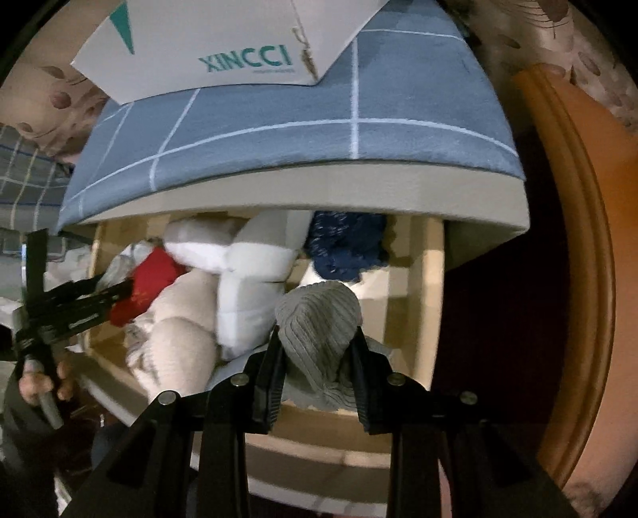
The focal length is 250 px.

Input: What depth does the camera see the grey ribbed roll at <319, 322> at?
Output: around 4.2 inches
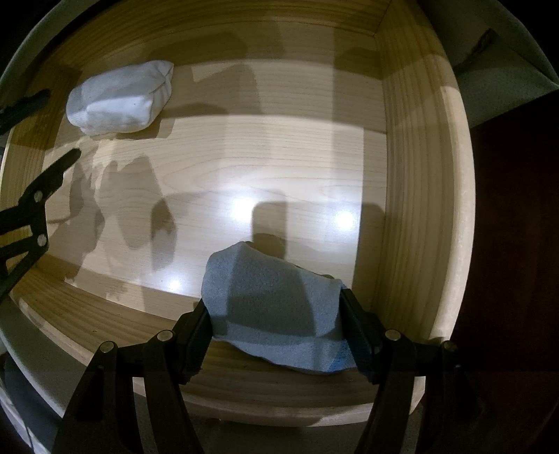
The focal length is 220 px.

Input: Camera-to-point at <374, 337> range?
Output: around 2.9 inches
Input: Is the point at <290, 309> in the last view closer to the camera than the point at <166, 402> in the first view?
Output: no
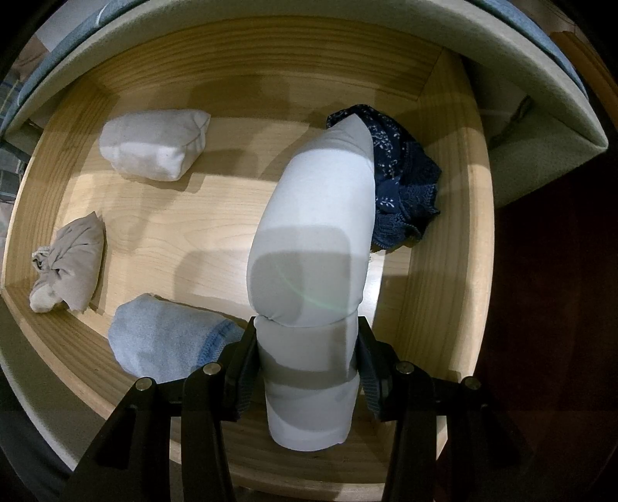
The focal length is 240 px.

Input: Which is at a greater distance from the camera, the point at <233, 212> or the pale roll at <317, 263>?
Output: the point at <233, 212>
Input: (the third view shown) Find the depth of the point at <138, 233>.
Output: around 6.3 inches
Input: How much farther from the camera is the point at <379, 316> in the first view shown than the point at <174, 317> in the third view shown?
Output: 4.1 inches
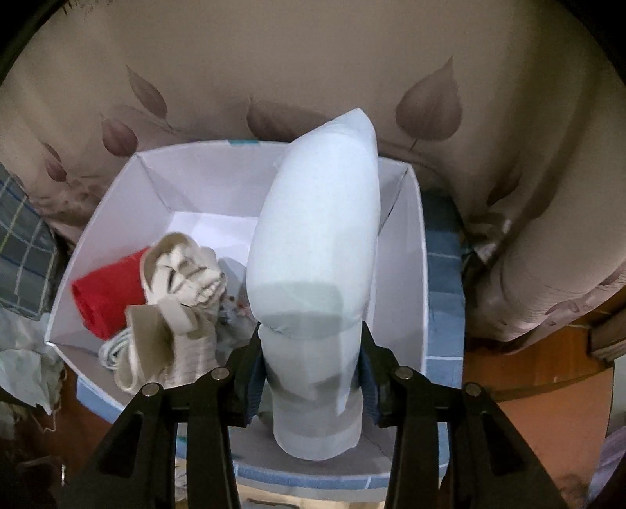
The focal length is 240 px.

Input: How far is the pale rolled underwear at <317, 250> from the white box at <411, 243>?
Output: around 4.3 inches
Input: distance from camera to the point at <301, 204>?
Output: around 3.3 inches
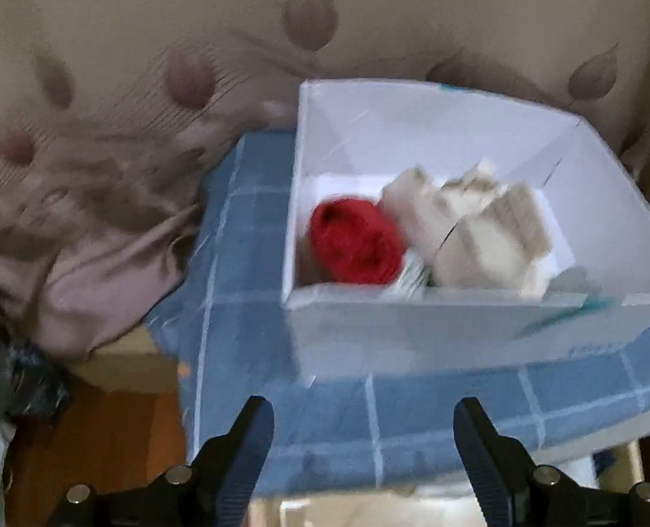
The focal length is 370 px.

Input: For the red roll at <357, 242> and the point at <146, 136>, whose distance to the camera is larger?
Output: the point at <146, 136>
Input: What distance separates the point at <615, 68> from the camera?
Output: around 10.1 inches
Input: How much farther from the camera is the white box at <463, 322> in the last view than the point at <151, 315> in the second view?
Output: 1.9 inches
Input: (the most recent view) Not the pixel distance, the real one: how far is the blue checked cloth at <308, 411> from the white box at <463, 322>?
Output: around 5.0 inches
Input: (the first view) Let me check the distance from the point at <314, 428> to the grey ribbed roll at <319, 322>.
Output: around 6.3 inches
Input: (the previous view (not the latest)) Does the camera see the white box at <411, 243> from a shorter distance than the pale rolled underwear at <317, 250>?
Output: no
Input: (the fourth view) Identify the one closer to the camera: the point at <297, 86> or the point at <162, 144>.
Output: the point at <297, 86>
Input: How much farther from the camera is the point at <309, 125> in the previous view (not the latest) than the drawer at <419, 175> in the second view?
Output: 3.2 inches
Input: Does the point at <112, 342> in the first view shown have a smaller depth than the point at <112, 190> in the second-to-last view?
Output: no
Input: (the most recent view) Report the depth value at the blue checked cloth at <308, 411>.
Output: around 9.8 inches
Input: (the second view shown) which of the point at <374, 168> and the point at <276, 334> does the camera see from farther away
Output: the point at <374, 168>
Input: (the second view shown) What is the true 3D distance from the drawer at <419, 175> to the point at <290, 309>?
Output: around 4.4 inches
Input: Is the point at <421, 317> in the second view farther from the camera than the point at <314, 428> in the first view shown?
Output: no
